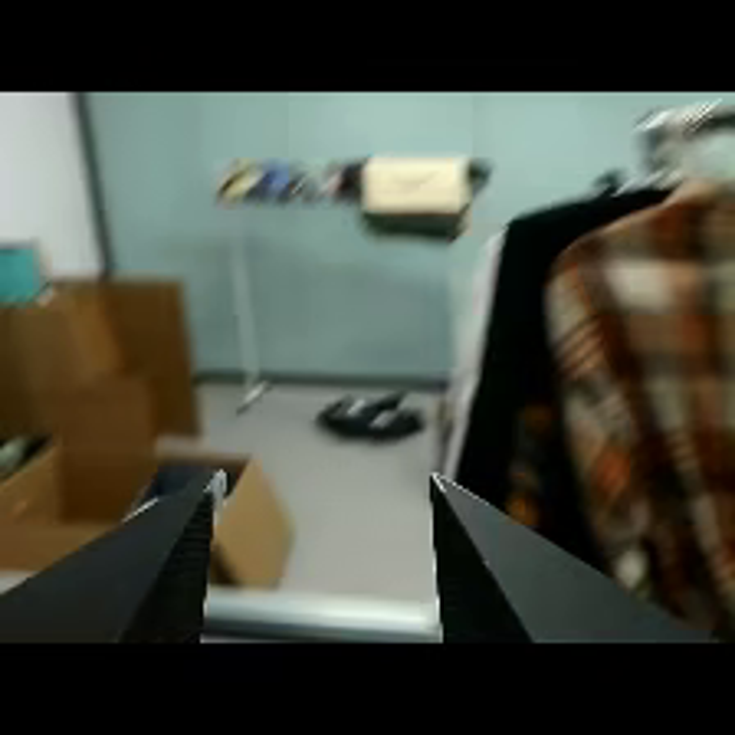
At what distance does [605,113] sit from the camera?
1369mm
